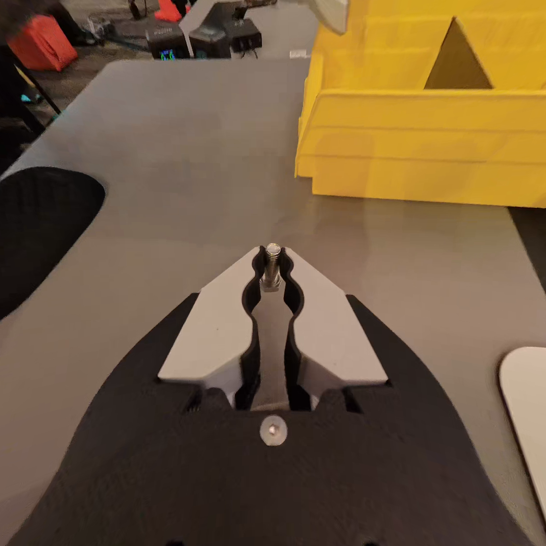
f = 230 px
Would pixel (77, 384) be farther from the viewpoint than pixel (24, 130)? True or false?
false
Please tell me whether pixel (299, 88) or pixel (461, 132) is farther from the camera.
pixel (299, 88)
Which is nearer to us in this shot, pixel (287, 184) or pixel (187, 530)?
pixel (187, 530)
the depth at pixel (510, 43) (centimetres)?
about 25.4cm
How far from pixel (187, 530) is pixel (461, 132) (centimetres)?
about 23.9cm
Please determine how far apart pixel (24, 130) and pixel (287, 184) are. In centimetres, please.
about 211.2cm
